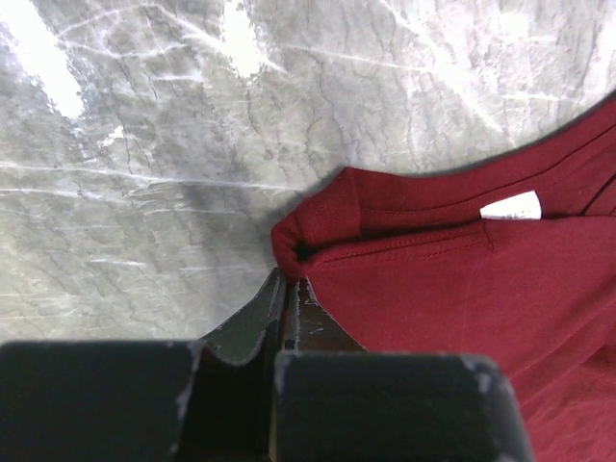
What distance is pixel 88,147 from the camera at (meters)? 0.122 m, roughly.
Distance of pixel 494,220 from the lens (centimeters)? Depth: 18.9 cm.
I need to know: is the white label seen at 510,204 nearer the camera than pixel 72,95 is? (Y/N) N
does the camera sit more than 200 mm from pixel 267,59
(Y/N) N
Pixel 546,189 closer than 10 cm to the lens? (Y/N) N
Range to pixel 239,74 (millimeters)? Approximately 126 mm.
